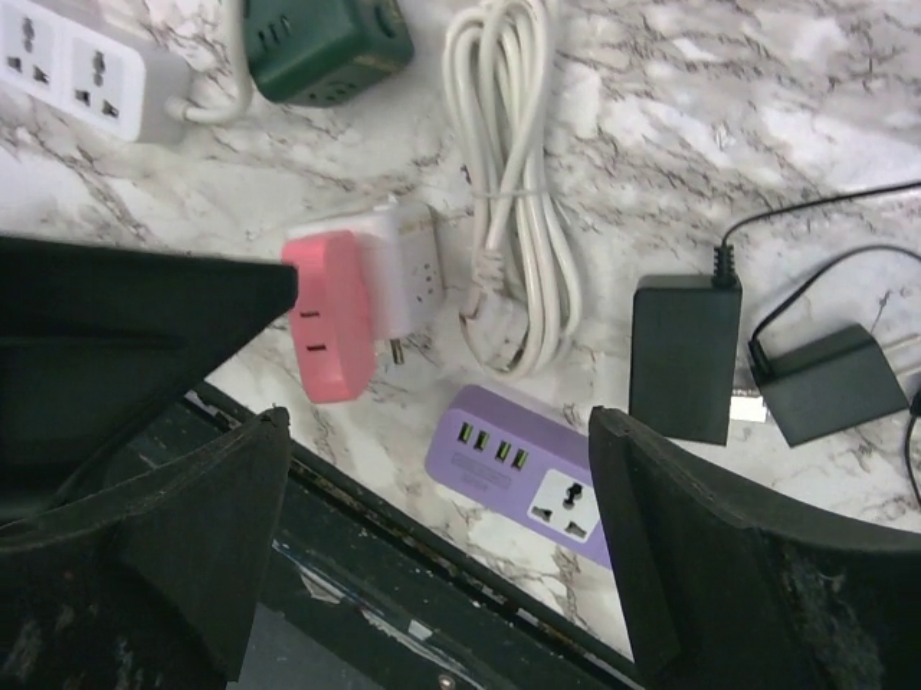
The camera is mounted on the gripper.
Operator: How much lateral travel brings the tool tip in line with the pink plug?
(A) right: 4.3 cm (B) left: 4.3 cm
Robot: (B)
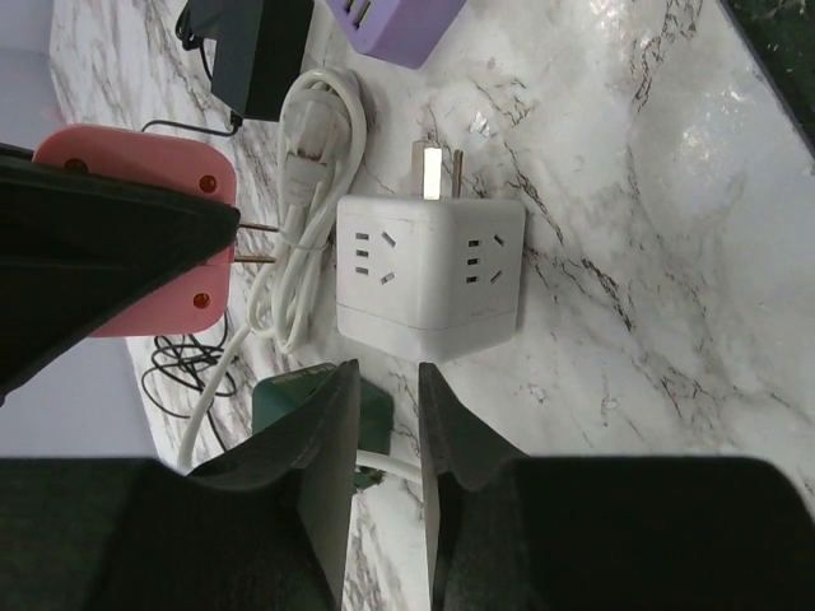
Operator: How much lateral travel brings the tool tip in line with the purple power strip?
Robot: Right: 0.2 cm
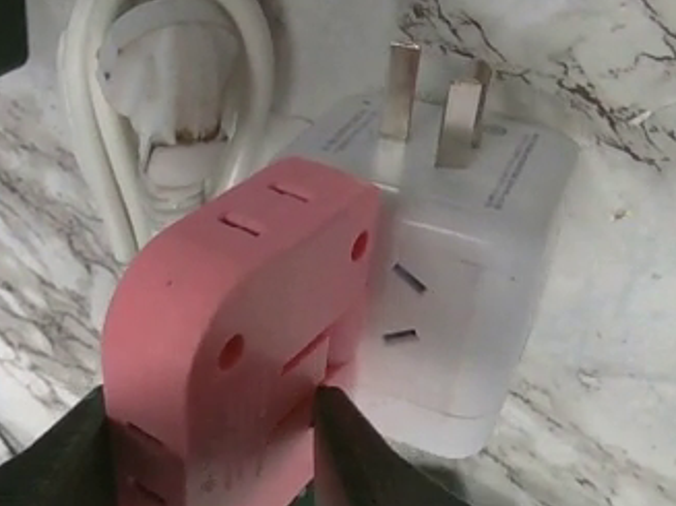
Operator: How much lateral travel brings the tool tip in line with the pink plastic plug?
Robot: Right: 0.4 cm
